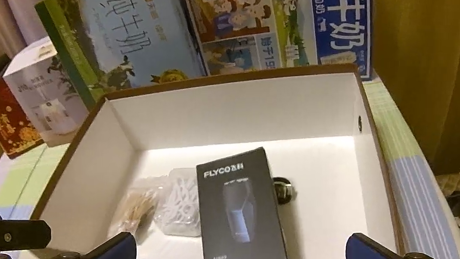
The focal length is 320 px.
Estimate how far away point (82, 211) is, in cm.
35.7
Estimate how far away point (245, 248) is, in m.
0.292
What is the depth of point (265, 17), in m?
0.449
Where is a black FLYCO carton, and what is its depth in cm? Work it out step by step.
Pixel: (238, 207)
Opposite edges: (200, 218), (276, 204)
Span in pixels = sqrt((276 - 200)^2 + (218 - 204)^2) = 77 px
Real span: about 7.8 cm
Depth = focal length * real span / span in pixels = 320 * 7.8 / 77 = 32.4 cm
